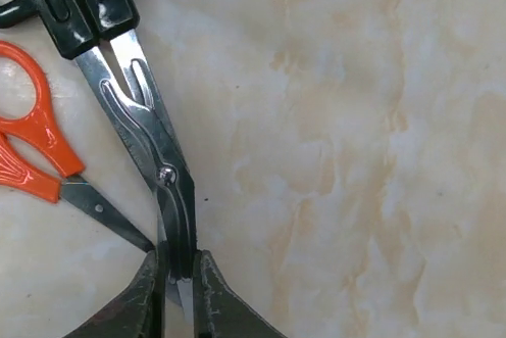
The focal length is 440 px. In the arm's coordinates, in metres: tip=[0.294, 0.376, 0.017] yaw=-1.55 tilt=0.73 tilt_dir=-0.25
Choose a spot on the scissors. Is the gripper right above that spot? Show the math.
Scissors: pixel (7, 170)
Where the gripper would land: (178, 258)
Offset right in the picture ≈ -0.054 m
Offset up in the picture ≈ 0.032 m
Picture right, in the arm's axes = (cos(yaw), sin(yaw)) = (cos(-1.55), sin(-1.55)) = (0.021, -1.000)
Picture up, in the arm's axes = (-sin(yaw), cos(yaw)) = (1.000, 0.021)
Move = offset right * picture right + offset up * picture up = -0.054 * (0.021, -1.000) + 0.032 * (1.000, 0.021) = (0.031, 0.055) m
New position = tip + move = (0.294, 0.376) + (0.031, 0.055) = (0.325, 0.431) m
Distance to move = sqrt(0.031^2 + 0.055^2) = 0.063 m
Lined up (within 0.02 m)? 0.063 >= 0.02, so no
